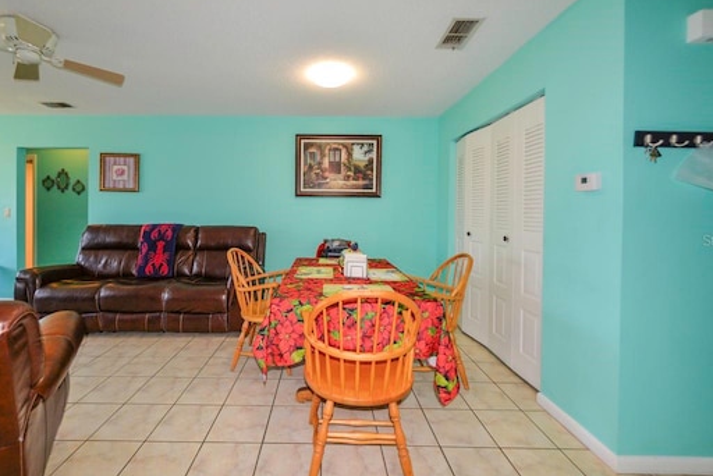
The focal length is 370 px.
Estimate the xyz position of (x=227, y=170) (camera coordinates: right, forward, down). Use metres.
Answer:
(-1.61, 4.42, -0.84)

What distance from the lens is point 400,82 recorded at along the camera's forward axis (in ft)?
11.1

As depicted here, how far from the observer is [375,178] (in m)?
4.54

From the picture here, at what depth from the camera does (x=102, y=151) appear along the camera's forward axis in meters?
4.28

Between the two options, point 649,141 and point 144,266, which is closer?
point 649,141

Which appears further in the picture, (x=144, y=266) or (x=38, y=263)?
(x=38, y=263)

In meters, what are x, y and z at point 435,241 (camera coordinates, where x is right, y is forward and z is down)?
(0.94, 4.65, 0.04)

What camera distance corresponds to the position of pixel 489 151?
336 cm

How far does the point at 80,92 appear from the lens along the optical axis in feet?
11.4

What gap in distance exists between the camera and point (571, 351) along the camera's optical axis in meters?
2.17

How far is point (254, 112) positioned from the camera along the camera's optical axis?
4.23 metres

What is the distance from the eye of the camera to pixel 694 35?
1821 millimetres

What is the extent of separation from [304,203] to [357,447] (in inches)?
121

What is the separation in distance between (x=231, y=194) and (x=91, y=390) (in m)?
2.68

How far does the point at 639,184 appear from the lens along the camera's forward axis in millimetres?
1861

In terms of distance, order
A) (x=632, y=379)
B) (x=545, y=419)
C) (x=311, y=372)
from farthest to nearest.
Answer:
1. (x=545, y=419)
2. (x=632, y=379)
3. (x=311, y=372)

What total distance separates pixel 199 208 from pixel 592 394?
163 inches

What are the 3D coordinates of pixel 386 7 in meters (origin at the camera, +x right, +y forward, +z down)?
(0.16, 2.18, -1.34)

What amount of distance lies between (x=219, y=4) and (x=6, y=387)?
2113 millimetres

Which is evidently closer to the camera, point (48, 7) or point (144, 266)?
point (48, 7)

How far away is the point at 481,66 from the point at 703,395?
251 cm

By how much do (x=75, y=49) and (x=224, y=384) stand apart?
269 centimetres

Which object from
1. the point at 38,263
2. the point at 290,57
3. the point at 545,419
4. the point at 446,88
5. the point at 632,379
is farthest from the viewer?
the point at 38,263
